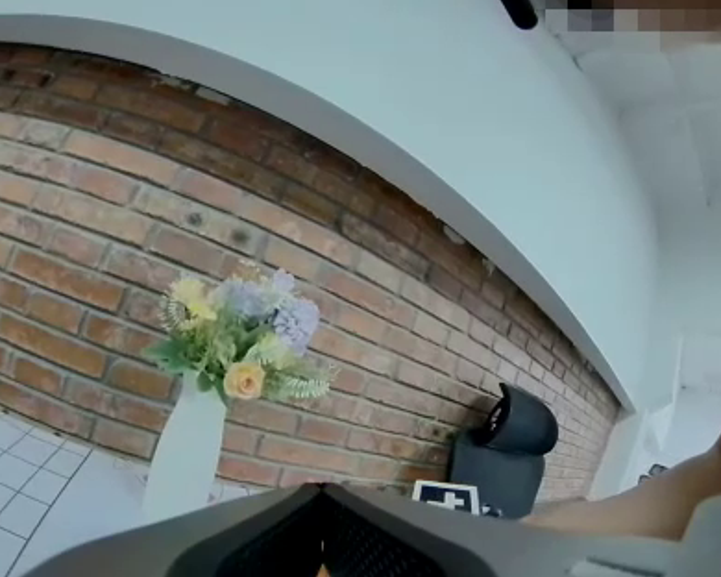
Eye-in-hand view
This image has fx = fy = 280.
**Question:** The point at (479, 417) nearer to the lens than the point at (206, 472)? Reply YES or NO.
**Answer:** NO

**Question:** The point at (226, 250) nearer to the lens than the point at (527, 245)? Reply YES or NO.
**Answer:** YES

**Question:** The point at (137, 396) nearer to the lens than the point at (209, 121)? Reply YES or NO.
**Answer:** YES

**Question:** In this picture, how far from the camera is the point at (73, 269)? Round it. Write numbers in words.
**Answer:** thirty-two centimetres

